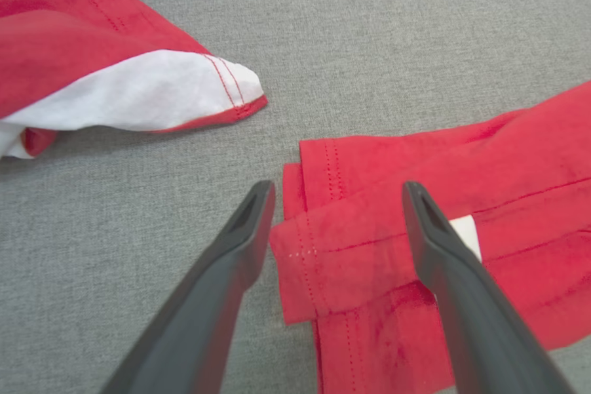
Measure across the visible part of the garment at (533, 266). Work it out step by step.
Actual span ≈ 11.4 cm
Edge pixels: (500, 116), (552, 348)
Apparent span = √((552 − 500)² + (348 − 116)²) = 238 px
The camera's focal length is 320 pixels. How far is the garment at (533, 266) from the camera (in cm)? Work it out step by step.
Depth = focal length × actual span / apparent span = 320 × 11.4 / 238 = 15.3 cm
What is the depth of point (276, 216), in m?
0.16
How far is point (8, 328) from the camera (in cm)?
13.6
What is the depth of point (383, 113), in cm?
18.3
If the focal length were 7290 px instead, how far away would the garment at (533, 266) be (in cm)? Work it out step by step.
Depth = focal length × actual span / apparent span = 7290 × 11.4 / 238 = 349.2 cm
